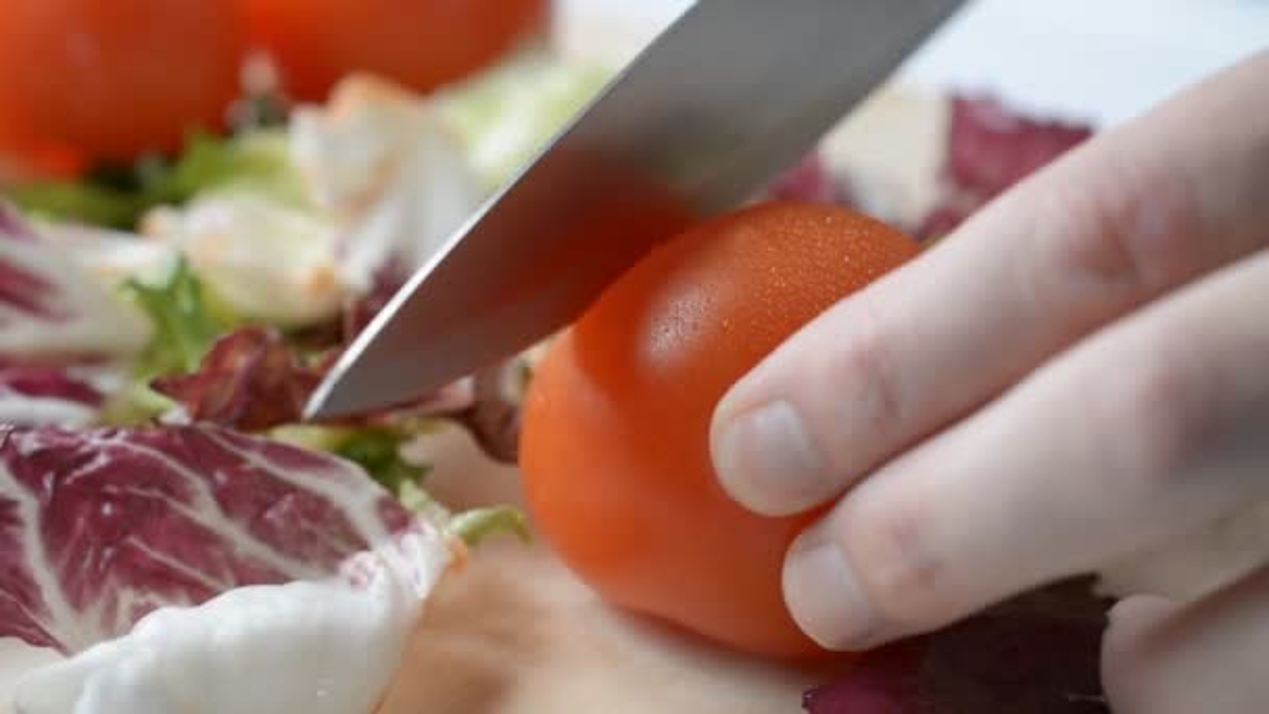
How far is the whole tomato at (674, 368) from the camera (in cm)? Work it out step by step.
Edges: (810, 201), (705, 637)
Physical size ≈ 4.9 cm
Size in pixels = sqrt((810 - 705)^2 + (637 - 201)^2) = 448 px
Focal length ≈ 2270 px
Depth = focal length * physical size / size in pixels = 2270 * 4.9 / 448 = 24.8 cm
